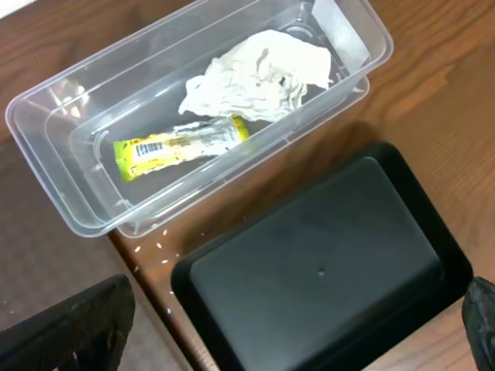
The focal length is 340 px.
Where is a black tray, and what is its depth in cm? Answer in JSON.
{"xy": [311, 288], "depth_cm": 36.9}
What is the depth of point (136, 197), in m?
0.36
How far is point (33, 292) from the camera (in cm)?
34.2
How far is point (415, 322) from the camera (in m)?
0.37
